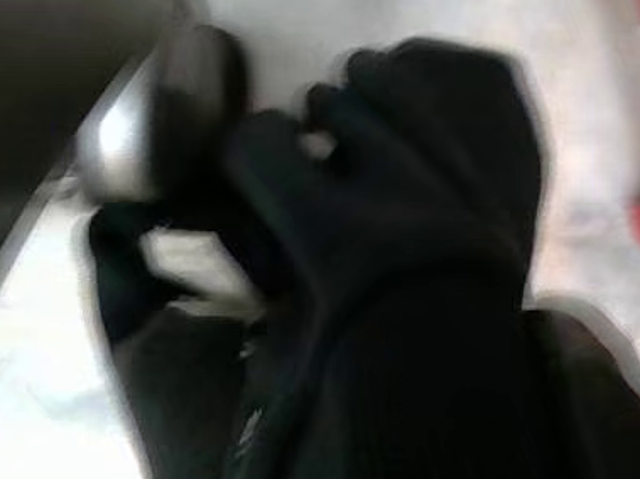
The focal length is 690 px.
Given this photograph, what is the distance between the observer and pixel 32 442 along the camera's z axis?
0.69m

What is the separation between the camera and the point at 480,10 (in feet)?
1.88

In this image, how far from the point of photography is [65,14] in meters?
0.15

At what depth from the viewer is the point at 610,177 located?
605 millimetres

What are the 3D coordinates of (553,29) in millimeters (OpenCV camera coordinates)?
(200, -181, 573)

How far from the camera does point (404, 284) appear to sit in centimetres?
8.2

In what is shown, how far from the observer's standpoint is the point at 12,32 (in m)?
0.14

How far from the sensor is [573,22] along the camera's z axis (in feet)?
1.87

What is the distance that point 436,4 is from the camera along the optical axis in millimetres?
572

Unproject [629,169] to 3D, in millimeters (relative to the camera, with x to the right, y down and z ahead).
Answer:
(284, -66, 602)

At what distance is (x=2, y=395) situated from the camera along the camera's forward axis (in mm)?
680
